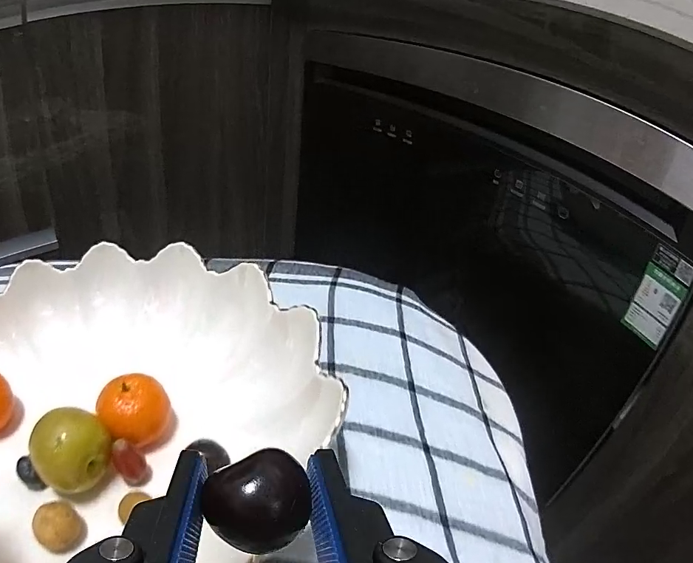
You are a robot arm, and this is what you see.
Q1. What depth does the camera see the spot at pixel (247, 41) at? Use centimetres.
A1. 61.7

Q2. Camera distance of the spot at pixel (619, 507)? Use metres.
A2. 0.385

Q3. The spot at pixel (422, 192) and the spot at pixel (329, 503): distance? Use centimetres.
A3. 49.7

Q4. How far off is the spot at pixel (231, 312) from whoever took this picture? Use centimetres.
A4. 30.4

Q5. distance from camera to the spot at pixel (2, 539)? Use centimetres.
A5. 16.4

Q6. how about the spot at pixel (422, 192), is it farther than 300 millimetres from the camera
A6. Yes.

